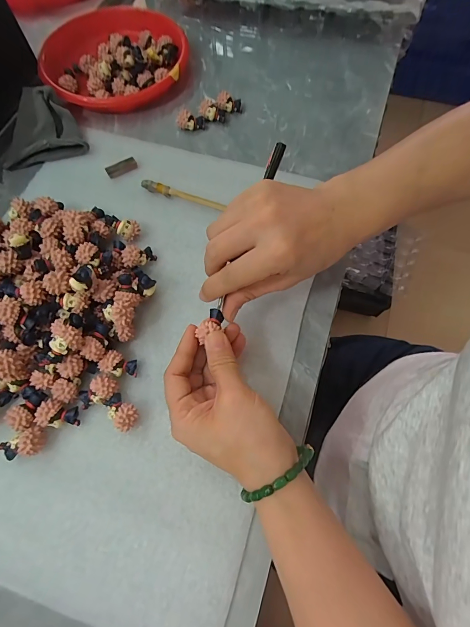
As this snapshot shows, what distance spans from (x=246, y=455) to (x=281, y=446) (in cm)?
2.3

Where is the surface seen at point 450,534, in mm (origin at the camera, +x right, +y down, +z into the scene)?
(117, 120, 190)

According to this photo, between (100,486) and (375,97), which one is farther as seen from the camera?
(375,97)

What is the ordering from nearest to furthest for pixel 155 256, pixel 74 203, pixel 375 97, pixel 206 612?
pixel 206 612 < pixel 155 256 < pixel 74 203 < pixel 375 97

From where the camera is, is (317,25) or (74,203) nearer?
(74,203)

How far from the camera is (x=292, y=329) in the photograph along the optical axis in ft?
0.993

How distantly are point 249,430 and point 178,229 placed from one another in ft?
0.698

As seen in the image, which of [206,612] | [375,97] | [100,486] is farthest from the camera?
[375,97]

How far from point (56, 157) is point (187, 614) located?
0.430 meters

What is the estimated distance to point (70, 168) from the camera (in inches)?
14.49

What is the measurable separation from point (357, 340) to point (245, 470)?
0.332m

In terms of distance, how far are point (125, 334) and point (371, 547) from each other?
0.275 metres

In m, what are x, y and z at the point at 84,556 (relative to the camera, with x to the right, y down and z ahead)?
(-0.104, 0.168, 0.241)

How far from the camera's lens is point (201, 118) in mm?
391

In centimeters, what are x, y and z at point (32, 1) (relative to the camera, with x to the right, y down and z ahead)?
(-29.0, -44.7, 47.8)

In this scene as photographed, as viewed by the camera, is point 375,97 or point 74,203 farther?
point 375,97

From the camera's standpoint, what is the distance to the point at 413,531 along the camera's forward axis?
0.238 meters

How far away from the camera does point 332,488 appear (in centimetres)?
34.5

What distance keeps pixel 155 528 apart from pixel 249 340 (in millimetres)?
154

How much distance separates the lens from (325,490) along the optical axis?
353 mm

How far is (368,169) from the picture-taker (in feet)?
0.823

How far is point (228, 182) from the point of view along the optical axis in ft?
1.185

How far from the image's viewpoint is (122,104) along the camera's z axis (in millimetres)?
390
